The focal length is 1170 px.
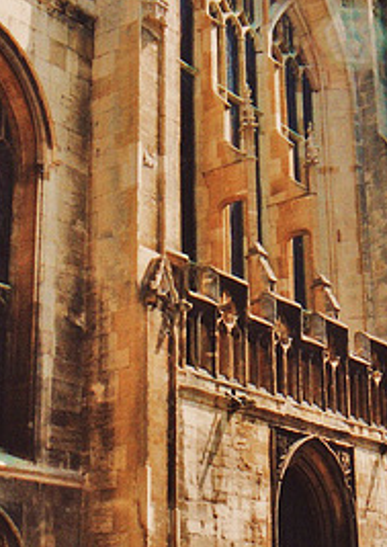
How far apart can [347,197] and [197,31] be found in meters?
5.87

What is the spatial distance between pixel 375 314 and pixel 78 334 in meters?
10.5

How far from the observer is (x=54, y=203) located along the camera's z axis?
1870cm

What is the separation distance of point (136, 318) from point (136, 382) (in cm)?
99

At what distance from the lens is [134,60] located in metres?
19.5

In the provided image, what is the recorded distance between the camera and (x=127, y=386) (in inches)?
697

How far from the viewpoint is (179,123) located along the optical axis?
892 inches

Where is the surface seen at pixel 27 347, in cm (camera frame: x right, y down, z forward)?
(-249, 110, 1774)

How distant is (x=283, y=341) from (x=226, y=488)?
141 inches

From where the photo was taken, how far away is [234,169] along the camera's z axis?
897 inches

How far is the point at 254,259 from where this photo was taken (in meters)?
22.6

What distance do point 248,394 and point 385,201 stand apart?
9.02 meters

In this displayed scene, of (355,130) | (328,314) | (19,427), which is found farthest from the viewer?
(355,130)

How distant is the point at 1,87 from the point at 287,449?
26.4 ft

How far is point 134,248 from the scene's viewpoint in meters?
18.3

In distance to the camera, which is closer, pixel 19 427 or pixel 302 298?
pixel 19 427

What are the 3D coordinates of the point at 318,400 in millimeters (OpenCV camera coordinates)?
(2380, 2406, 22441)

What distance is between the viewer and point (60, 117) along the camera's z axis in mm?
19240

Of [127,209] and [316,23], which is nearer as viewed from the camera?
[127,209]

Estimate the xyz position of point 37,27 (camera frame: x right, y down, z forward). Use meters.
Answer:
(-2.58, -4.07, 19.21)

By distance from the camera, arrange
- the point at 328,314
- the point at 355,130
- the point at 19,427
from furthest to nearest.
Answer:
the point at 355,130 → the point at 328,314 → the point at 19,427

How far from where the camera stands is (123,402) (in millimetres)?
17691
